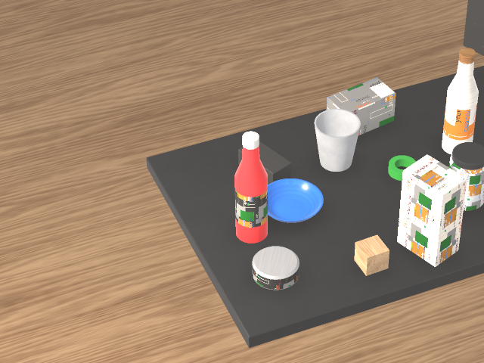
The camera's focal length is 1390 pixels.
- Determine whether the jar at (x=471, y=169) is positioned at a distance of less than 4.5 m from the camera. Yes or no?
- Yes
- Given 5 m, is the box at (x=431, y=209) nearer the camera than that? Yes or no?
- Yes
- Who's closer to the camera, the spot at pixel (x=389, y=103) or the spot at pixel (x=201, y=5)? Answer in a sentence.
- In this photo, of the spot at pixel (x=389, y=103) and the spot at pixel (x=201, y=5), the one closer to the camera is the spot at pixel (x=389, y=103).
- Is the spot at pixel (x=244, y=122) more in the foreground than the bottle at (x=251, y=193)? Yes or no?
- No
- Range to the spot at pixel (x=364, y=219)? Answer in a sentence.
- The distance between the lens and the spot at pixel (x=364, y=219) is 2.62 m.
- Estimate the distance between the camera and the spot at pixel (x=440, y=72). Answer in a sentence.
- In this image, the depth of the spot at pixel (x=440, y=72) is roughly 4.02 m.
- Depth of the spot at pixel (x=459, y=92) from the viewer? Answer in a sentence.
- Relative to the camera, the spot at pixel (x=459, y=92) sits at a depth of 2.66 m.
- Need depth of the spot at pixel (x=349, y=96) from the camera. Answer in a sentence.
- In camera coordinates, the spot at pixel (x=349, y=96) has a depth of 2.79 m.
